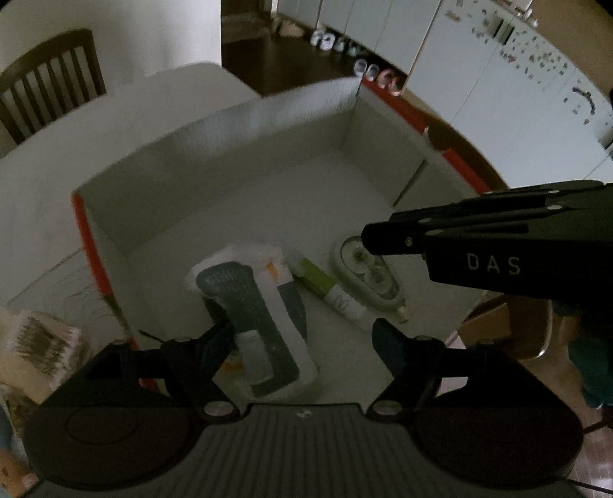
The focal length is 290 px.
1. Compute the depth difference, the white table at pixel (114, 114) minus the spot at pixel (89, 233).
around 18 cm
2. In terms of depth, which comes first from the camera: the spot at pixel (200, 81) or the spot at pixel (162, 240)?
the spot at pixel (162, 240)
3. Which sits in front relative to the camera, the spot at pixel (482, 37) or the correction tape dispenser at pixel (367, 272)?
the correction tape dispenser at pixel (367, 272)
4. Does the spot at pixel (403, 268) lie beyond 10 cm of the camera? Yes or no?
yes
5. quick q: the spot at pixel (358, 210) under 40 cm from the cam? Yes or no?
yes
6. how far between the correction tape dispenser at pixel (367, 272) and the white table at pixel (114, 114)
around 42 cm
